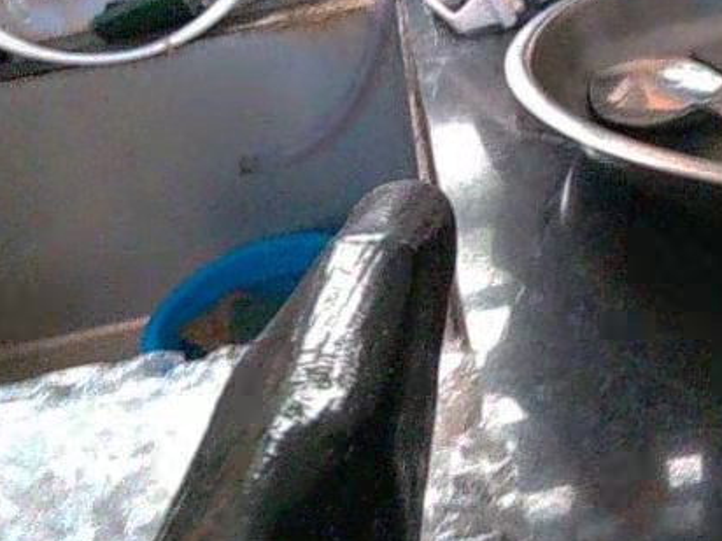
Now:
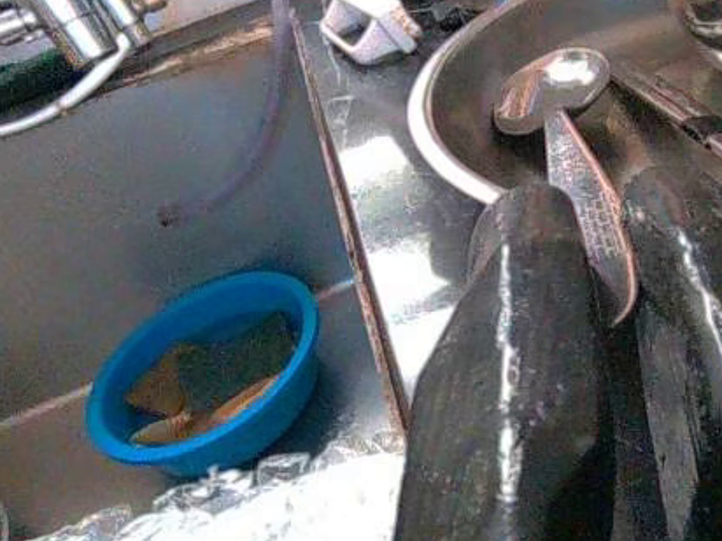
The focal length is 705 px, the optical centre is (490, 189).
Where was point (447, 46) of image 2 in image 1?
[554, 8]
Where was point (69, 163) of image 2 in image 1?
[166, 99]
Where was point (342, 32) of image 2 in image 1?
[445, 1]
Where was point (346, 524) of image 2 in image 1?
hidden
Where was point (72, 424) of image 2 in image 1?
[127, 350]
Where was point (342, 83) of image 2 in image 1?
[438, 47]
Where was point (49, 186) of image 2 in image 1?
[145, 118]
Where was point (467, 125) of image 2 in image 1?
[565, 84]
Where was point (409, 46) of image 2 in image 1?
[510, 20]
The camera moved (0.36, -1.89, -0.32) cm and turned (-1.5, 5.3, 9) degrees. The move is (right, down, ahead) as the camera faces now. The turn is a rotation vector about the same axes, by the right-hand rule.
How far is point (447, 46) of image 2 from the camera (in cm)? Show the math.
Match in image 1: (554, 8)
Lens distortion: small
Corrected for the turn = (554, 8) rotated by (1.5, -5.3, -9) degrees = (458, -14)
Disparity in y = -14 − 46 = -60 px
Pixels from centre = -14 − 189 = -203 px
Depth = (focal length × move down − pixels from centre × move ahead) / disparity = (705 × (-1.89) − (-203) × (-0.32)) / (-60) = (-1332.45 − 64.96) / (-60) = -1397.41 / (-60) = 23.3 cm
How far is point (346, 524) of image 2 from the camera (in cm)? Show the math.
Match in image 1: hidden, so can't triangulate
Depth by eye ≈ 10.9 cm
